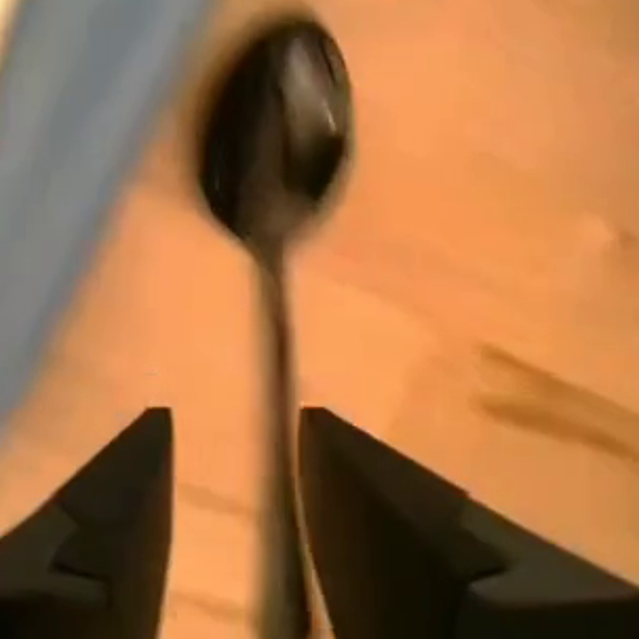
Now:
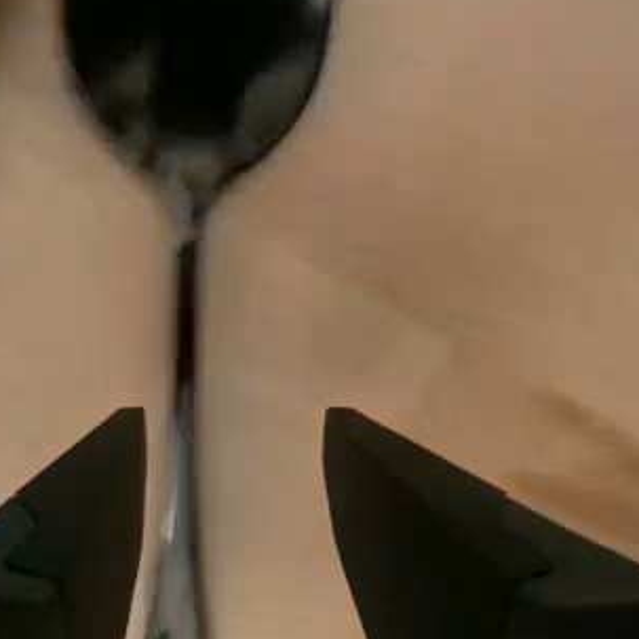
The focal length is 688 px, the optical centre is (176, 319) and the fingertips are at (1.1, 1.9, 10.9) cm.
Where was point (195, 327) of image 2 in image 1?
[287, 339]
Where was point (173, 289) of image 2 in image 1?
[267, 313]
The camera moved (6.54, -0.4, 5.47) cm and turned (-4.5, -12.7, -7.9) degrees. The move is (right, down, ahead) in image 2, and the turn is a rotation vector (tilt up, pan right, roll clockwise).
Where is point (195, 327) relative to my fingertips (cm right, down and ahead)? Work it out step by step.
Same point in image 1: (287, 339)
Lens distortion: small
With the camera's turn undone = (287, 339) rotated by (4.5, 12.7, 7.9) degrees = (451, 311)
Shift in x = 451 - 195 = 256 px
Pixels from centre = 451 - 176 = 275 px
Depth = (focal length × move right - pixels from centre × move ahead) / shift = (688 × 6.54 - 275 × 5.47) / 256 = (4499.52 - 1504.25) / 256 = 2995.27 / 256 = 11.7 cm
Right of the camera = (x - centre x) × depth / focal length = (195 - 176) × 11.7 / 688 = 0.3 cm
Down from the camera = (y - centre y) × depth / focal length = (327 - 319) × 11.7 / 688 = 0.1 cm
Offset = (right, down, depth) - fingertips = (0.3, 0.1, 11.7) - (1.1, 1.9, 10.9) = (-0.8, -1.8, 0.8) cm
Between the fingers? maybe
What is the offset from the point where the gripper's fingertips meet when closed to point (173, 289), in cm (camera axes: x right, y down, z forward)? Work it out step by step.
Same point in image 1: (267, 313)
Lens distortion: small
With the camera's turn undone = (267, 313) rotated by (4.5, 12.7, 7.9) degrees = (434, 281)
Shift in x = 434 - 173 = 261 px
Pixels from centre = 434 - 176 = 258 px
Depth = (focal length × move right - pixels from centre × move ahead) / shift = (688 × 6.54 - 258 × 5.47) / 261 = (4499.52 - 1411.26) / 261 = 3088.26 / 261 = 11.8 cm
Right of the camera = (x - centre x) × depth / focal length = (173 - 176) × 11.8 / 688 = -0.1 cm
Down from the camera = (y - centre y) × depth / focal length = (289 - 319) × 11.8 / 688 = -0.5 cm
Offset = (right, down, depth) - fingertips = (-0.1, -0.5, 11.8) - (1.1, 1.9, 10.9) = (-1.2, -2.4, 0.9) cm
Between the fingers? no
